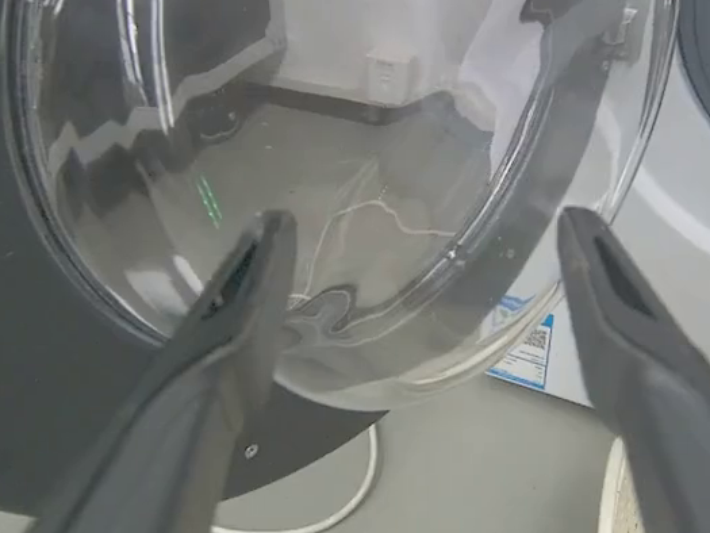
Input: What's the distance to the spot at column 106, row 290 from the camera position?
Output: It's roughly 0.255 m from the lens.
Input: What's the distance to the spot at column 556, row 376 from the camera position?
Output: It's roughly 0.693 m from the lens.
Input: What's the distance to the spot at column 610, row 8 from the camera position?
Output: It's roughly 0.265 m from the lens.
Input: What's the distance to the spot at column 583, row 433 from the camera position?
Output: It's roughly 0.701 m from the lens.
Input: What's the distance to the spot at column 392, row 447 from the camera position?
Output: It's roughly 0.724 m from the lens.
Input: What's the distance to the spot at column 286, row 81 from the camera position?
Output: It's roughly 0.246 m from the lens.
